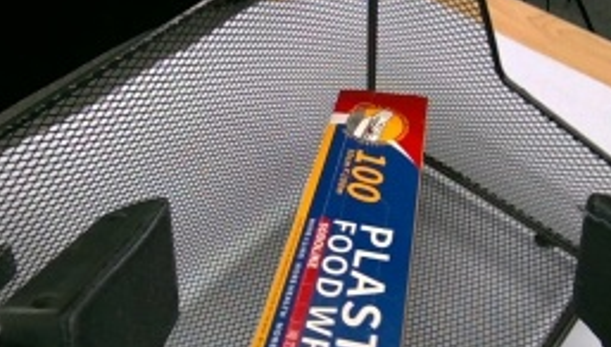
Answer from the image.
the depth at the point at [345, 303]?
~19.0 cm

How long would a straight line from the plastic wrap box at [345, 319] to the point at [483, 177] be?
~15.6 cm

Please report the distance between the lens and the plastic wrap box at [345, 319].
~18.4 cm

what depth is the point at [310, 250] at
~20.8 cm

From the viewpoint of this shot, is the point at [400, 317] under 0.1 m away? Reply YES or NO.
NO

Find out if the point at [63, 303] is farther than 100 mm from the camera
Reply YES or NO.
NO

